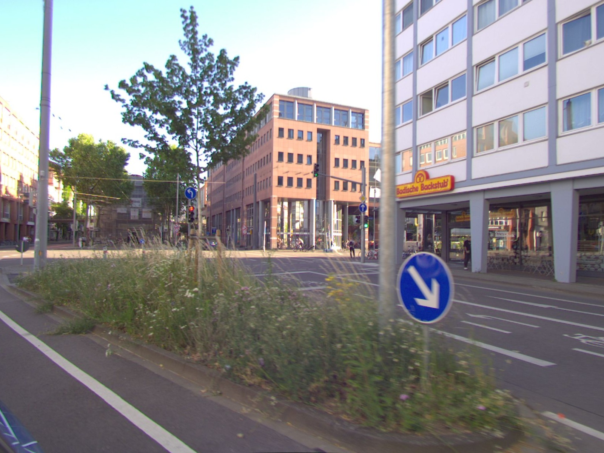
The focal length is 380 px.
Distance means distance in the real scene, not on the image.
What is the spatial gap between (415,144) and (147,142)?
16993mm

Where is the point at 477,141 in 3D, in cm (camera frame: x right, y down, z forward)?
(812, -382, 1750)

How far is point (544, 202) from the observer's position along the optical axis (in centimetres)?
1981

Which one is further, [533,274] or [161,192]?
[161,192]

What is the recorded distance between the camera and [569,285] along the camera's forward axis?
12.4 metres

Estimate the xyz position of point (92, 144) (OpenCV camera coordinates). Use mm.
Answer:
(-30280, -11581, 53943)

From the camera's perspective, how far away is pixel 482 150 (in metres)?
17.1

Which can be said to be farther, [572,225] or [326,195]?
[326,195]

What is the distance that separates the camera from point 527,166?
591 inches

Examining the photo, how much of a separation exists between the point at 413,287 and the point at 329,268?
8.28 metres

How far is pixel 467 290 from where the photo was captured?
38.0 feet

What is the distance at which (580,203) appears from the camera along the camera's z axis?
1417cm

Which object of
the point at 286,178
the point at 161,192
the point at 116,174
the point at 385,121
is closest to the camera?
the point at 385,121

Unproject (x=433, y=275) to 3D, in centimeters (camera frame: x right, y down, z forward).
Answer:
(583, 213, 1684)

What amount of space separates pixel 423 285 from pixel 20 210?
8160cm

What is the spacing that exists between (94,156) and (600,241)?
55544 millimetres

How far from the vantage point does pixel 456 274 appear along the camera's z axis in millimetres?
16603

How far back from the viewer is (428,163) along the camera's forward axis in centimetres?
2051

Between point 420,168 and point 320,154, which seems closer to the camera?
point 420,168

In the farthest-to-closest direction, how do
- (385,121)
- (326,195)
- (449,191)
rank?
(326,195)
(449,191)
(385,121)

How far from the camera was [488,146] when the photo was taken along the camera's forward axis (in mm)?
16930

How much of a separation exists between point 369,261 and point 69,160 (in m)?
51.4

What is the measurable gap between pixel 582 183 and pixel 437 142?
7435 millimetres
